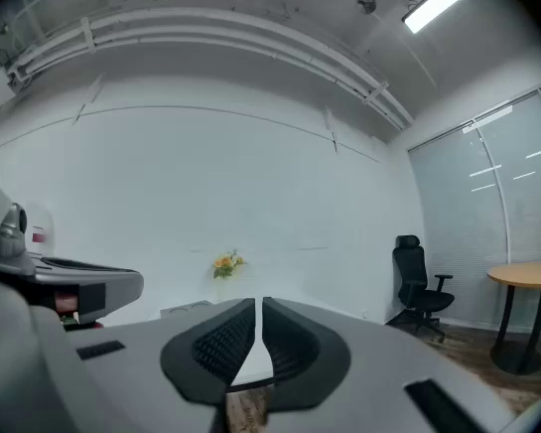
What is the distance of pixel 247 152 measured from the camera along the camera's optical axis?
104.7 cm

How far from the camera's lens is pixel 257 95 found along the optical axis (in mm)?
1216

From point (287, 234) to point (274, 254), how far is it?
16.9 cm

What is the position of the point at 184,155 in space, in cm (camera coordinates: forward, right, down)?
(86.4, -55.9, -41.2)

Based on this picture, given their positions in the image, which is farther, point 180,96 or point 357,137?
point 357,137

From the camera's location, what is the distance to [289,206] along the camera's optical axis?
3.582ft

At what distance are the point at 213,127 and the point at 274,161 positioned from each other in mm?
520

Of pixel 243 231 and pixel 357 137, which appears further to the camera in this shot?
pixel 357 137

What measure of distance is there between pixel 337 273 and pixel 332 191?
71.3cm

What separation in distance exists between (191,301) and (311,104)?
7.018 ft

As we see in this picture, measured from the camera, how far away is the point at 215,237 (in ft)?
2.790

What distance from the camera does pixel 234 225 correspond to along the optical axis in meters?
0.909

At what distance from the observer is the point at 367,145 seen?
179.2 cm

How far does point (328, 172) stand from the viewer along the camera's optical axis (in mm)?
1331

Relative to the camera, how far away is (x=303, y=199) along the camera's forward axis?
1.153 metres

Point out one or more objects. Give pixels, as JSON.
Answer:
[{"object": "black office chair", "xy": [417, 281]}]

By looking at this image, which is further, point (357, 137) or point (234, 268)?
point (357, 137)

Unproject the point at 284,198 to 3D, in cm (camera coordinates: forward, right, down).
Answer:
(108.8, 10.1, -13.4)
